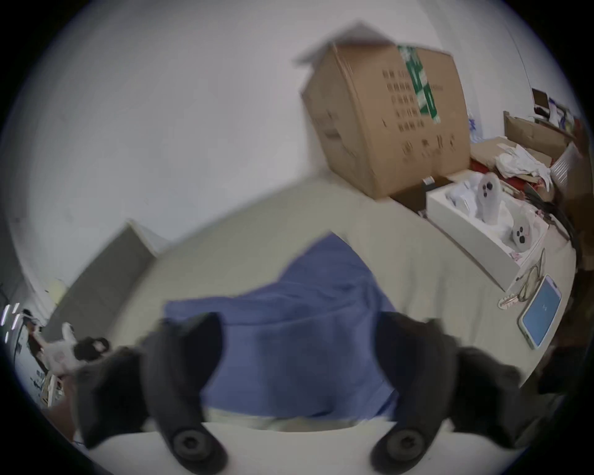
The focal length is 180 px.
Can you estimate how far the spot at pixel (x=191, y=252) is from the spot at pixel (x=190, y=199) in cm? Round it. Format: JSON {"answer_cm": 42}
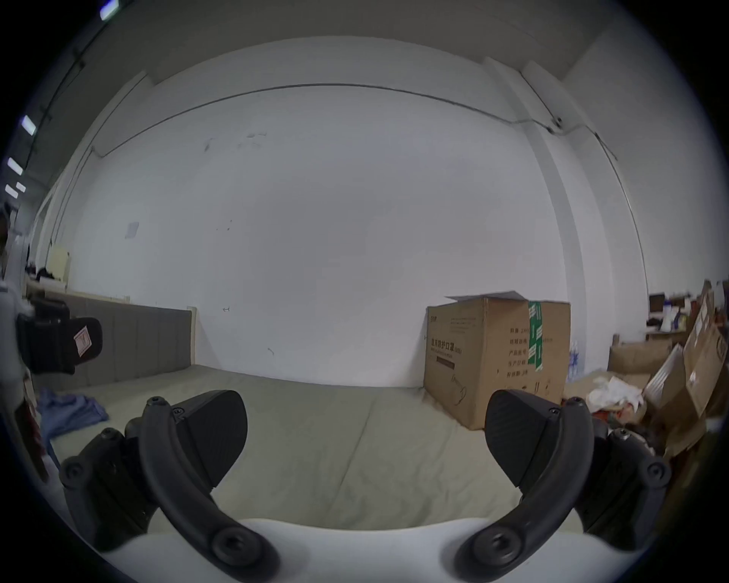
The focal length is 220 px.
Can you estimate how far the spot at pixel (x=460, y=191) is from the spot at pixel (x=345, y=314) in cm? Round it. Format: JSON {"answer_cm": 123}
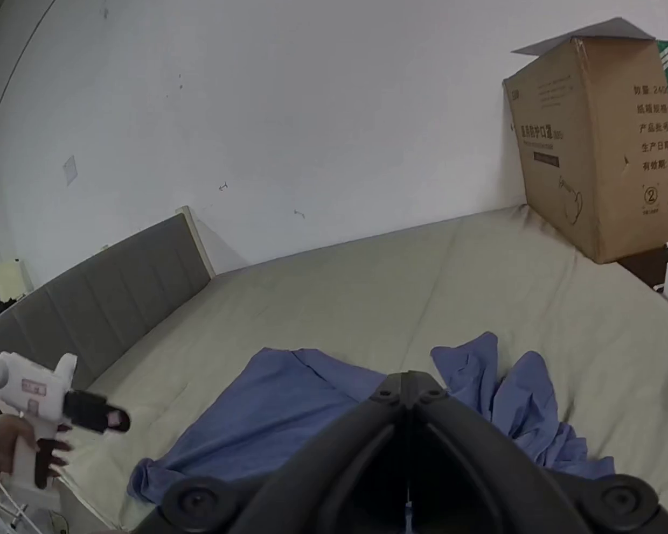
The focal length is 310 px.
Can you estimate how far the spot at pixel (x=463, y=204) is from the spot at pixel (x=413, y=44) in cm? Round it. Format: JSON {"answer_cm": 66}
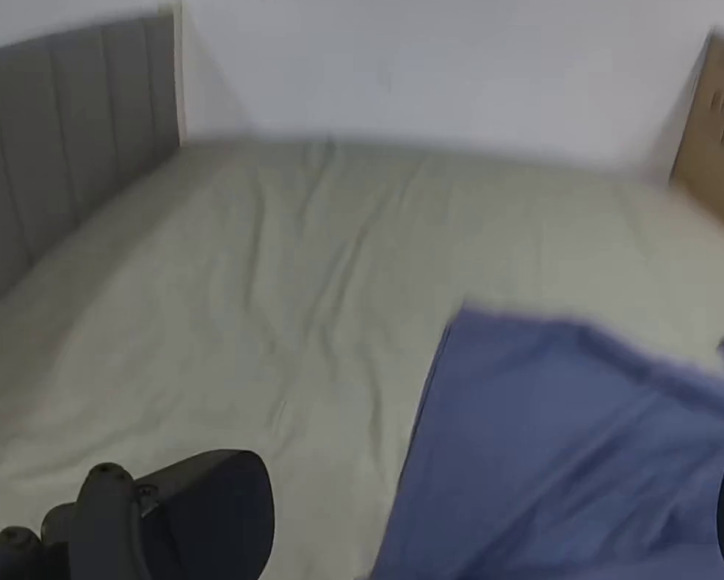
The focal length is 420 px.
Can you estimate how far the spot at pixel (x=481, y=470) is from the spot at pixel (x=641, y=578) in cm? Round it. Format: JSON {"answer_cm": 17}
